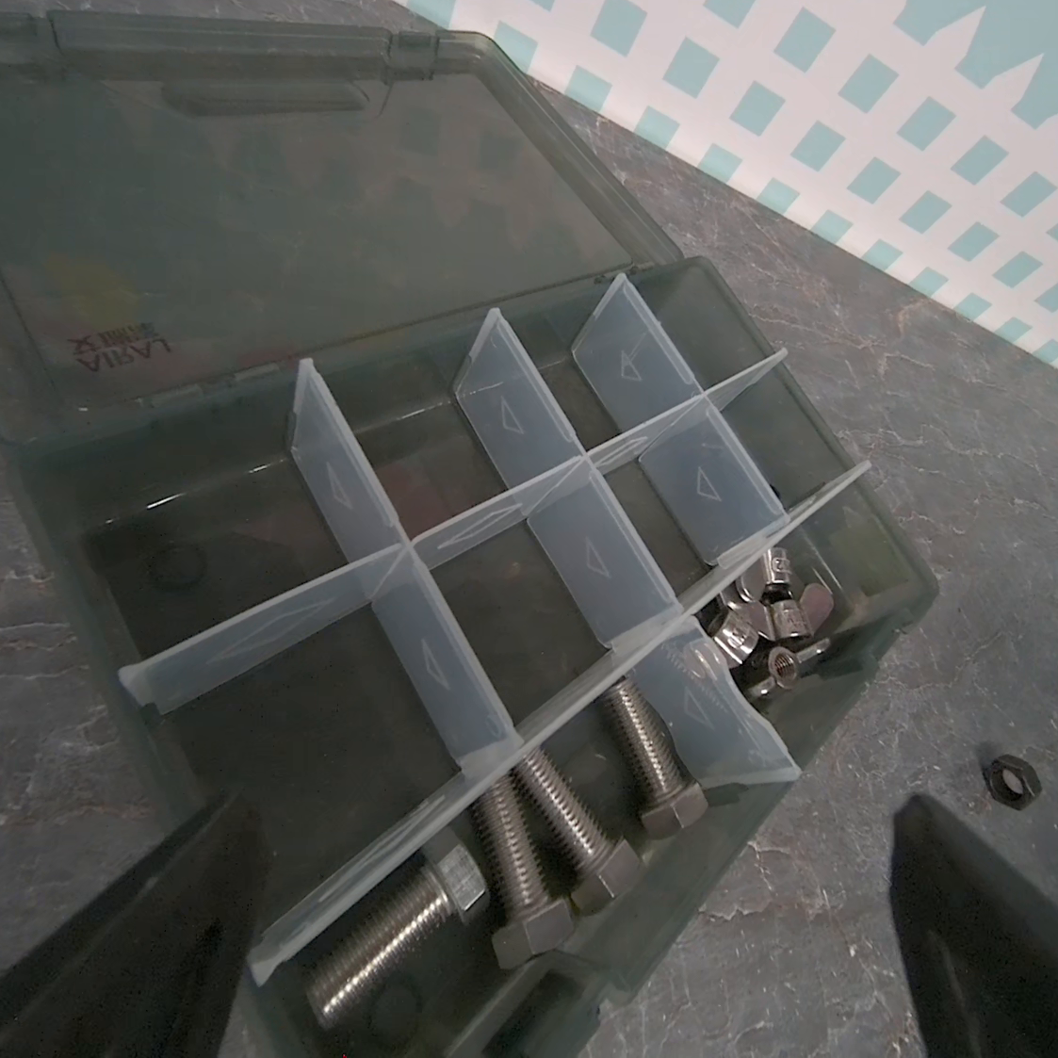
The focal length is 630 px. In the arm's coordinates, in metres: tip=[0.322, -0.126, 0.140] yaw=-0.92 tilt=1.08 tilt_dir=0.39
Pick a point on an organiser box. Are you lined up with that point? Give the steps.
Organiser box: pixel (732, 705)
Going straight down, the gripper lands at: (423, 859)
Offset right in the picture ≈ 0.102 m
Offset up in the picture ≈ 0.044 m
Picture right, in the arm's axes = (cos(yaw), sin(yaw)) = (cos(-0.92), sin(-0.92)) = (0.606, -0.796)
Picture up, in the arm's axes = (-sin(yaw), cos(yaw)) = (0.796, 0.606)
Move = offset right × picture right + offset up × picture up = 0.102 × (0.606, -0.796) + 0.044 × (0.796, 0.606) = (0.097, -0.055) m
Goal = tip + move = (0.322, -0.126) + (0.097, -0.055) = (0.419, -0.181) m
Distance to move = √(0.097² + (-0.055)²) = 0.112 m
Lined up (within 0.02 m)? 0.112 ≥ 0.02, so no
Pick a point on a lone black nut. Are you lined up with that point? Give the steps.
Lone black nut: pixel (1008, 776)
Going straight down, the gripper lands at: (423, 859)
Offset right in the picture ≈ 0.309 m
Offset up in the picture ≈ 0.039 m
Picture right, in the arm's axes = (cos(yaw), sin(yaw)) = (cos(-0.92), sin(-0.92)) = (0.606, -0.796)
Picture up, in the arm's axes = (-sin(yaw), cos(yaw)) = (0.796, 0.606)
Move = offset right × picture right + offset up × picture up = 0.309 × (0.606, -0.796) + 0.039 × (0.796, 0.606) = (0.218, -0.222) m
Goal = tip + move = (0.322, -0.126) + (0.218, -0.222) = (0.540, -0.348) m
Distance to move = √(0.218² + (-0.222)²) = 0.311 m
Lined up (within 0.02 m)? 0.311 ≥ 0.02, so no
